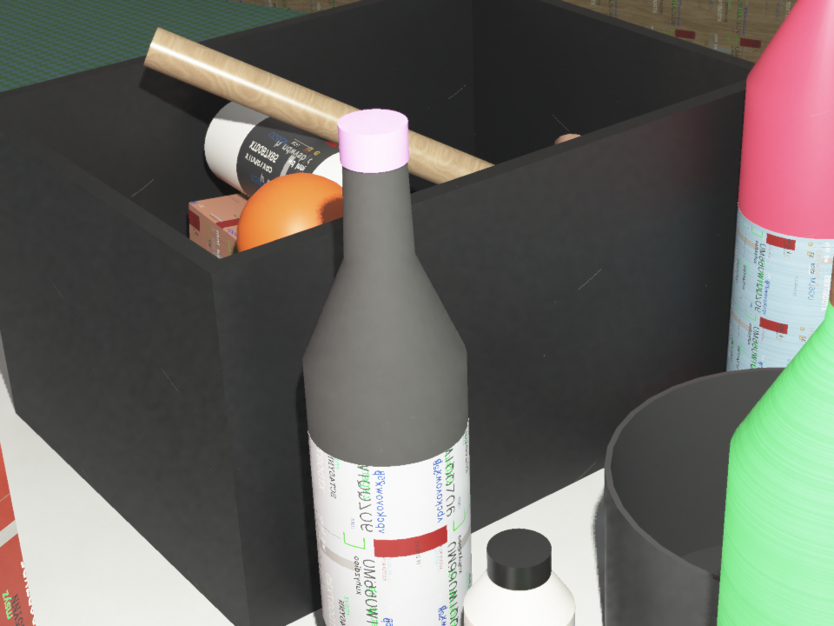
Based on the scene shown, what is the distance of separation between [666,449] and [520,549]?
0.149 m

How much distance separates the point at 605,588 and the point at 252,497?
0.606ft

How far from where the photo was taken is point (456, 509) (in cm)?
72.8

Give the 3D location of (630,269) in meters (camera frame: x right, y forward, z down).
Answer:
(0.124, 0.901, -0.025)

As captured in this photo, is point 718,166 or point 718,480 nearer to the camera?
point 718,480

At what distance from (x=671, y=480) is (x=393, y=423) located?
217 mm

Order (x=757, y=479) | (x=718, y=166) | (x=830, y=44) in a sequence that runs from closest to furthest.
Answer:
1. (x=757, y=479)
2. (x=830, y=44)
3. (x=718, y=166)

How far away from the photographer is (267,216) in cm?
83.1

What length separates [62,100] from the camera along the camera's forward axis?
960 mm

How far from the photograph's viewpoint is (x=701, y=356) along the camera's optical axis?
97.4cm

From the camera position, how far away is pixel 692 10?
12.154 ft

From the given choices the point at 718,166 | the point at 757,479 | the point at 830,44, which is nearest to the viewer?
the point at 757,479

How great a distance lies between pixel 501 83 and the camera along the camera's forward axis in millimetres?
1135

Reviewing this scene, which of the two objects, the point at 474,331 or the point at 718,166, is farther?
the point at 718,166

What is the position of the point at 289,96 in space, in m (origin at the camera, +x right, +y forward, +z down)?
(-0.076, 0.924, -0.129)

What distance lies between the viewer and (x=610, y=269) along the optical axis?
0.890 m

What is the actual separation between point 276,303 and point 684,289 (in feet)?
0.982

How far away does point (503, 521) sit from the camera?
2.985ft

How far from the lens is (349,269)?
2.235 feet

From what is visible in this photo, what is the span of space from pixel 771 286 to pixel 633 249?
0.274 feet

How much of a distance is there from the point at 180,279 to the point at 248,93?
0.207m

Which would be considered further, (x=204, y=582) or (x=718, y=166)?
(x=718, y=166)

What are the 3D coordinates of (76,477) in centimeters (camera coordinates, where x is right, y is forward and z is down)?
(-21.3, 96.5, 10.3)
